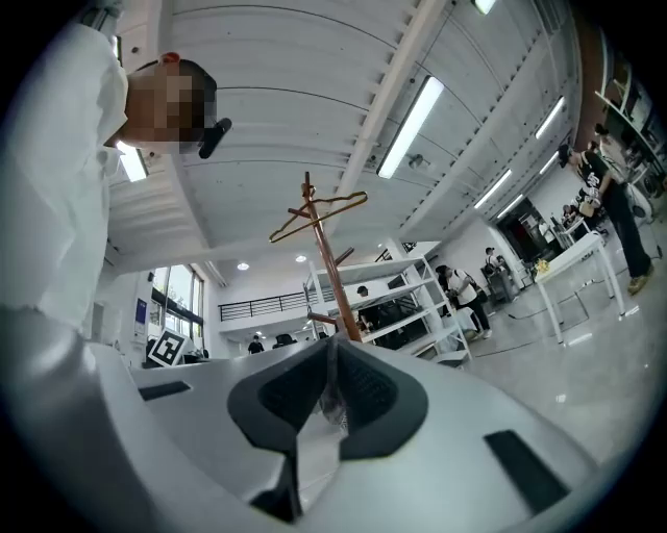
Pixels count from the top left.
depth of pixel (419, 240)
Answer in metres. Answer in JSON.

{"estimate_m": 4.180}

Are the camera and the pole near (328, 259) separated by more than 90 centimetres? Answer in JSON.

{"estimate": false}

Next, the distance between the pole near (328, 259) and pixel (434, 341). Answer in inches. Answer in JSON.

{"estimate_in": 79.5}

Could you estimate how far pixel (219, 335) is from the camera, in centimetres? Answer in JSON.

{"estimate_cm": 595.9}

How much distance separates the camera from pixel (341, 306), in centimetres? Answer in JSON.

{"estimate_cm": 42.1}

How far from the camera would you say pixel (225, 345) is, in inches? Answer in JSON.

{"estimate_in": 249.4}

